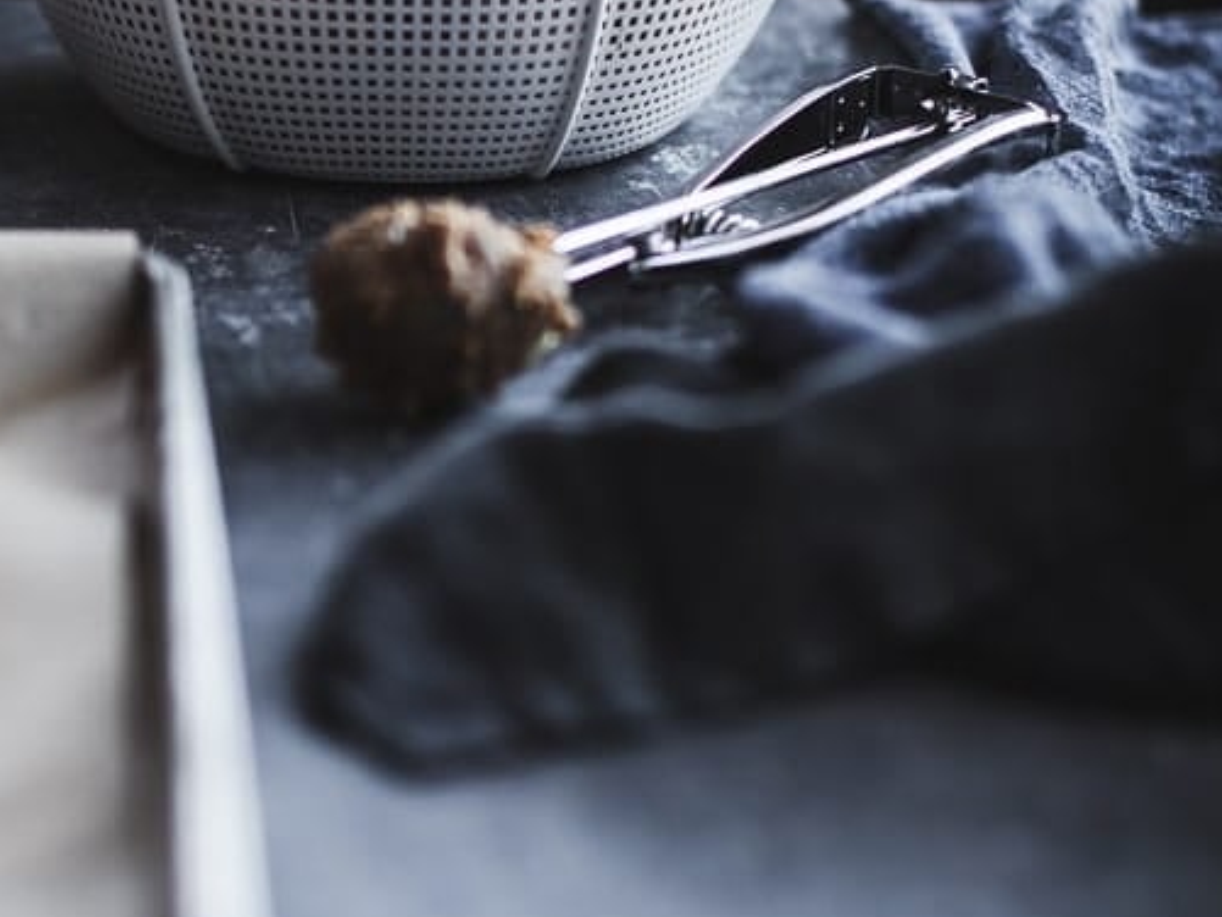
What depth would a depth sensor at the camera report for the metal scoop at 806,157, in cm? Roughly is fine. 78 cm
